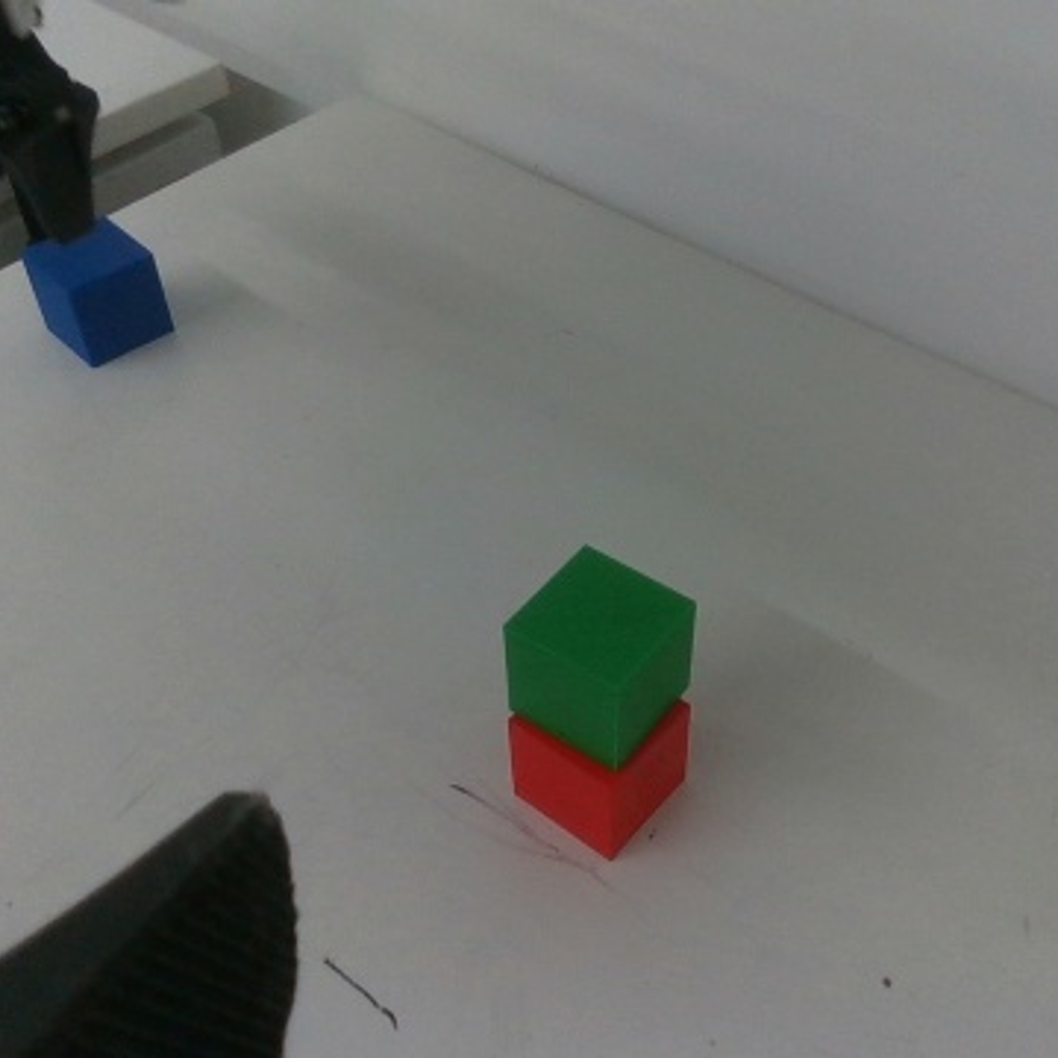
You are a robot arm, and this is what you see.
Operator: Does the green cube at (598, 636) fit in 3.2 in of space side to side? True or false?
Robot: true
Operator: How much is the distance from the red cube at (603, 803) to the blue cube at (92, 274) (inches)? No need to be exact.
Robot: ~16 in
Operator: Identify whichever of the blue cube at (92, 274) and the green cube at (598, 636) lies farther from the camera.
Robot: the blue cube
